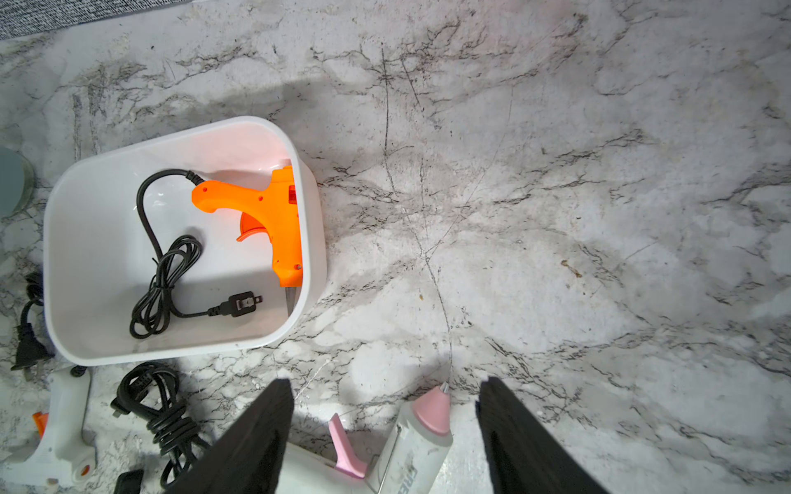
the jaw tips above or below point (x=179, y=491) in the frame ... above
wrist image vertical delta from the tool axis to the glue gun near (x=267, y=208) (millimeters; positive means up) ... +5
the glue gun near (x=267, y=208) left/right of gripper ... left
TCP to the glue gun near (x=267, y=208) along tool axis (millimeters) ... 160
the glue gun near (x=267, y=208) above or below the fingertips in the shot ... above
